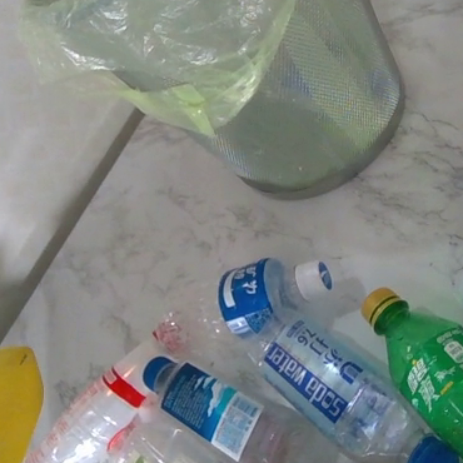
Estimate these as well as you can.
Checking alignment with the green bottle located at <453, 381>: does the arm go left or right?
Right
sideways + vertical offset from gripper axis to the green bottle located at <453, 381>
Right: 10.2 centimeters / down: 15.3 centimeters
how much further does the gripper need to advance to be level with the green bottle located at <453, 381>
14.5 centimeters
